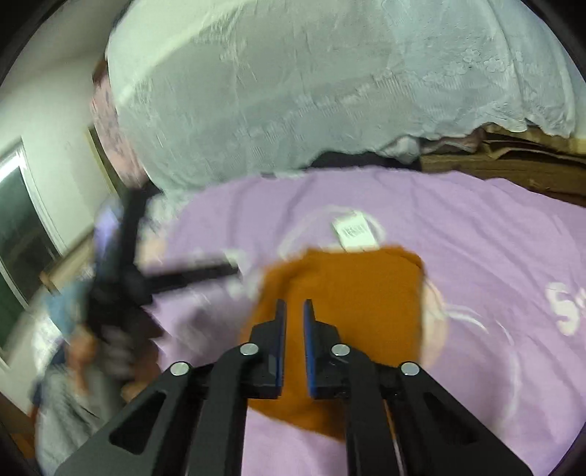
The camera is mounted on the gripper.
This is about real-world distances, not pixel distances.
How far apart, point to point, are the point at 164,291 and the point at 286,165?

Roughly 58.8cm

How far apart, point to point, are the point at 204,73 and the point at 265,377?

Roughly 78.4cm

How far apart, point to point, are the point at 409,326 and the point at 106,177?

Roughly 191.1cm

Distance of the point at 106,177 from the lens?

Roughly 118.3cm

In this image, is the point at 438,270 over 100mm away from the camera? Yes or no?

Yes

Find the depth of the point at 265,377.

Roughly 6.8cm

